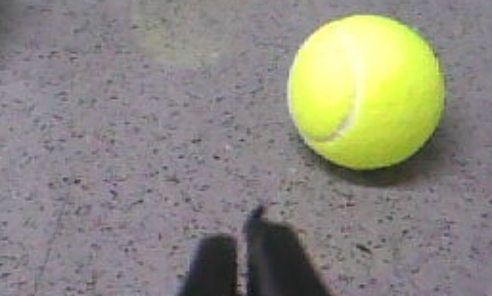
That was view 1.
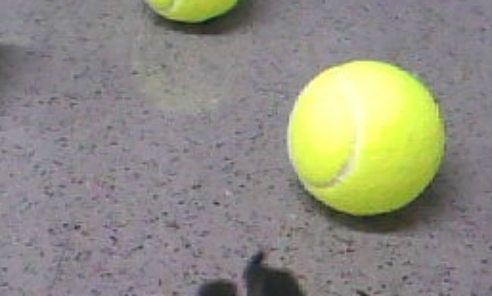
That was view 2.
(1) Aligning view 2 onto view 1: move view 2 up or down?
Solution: up
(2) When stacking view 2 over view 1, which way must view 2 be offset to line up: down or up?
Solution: up
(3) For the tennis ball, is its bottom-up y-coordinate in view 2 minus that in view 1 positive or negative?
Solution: negative
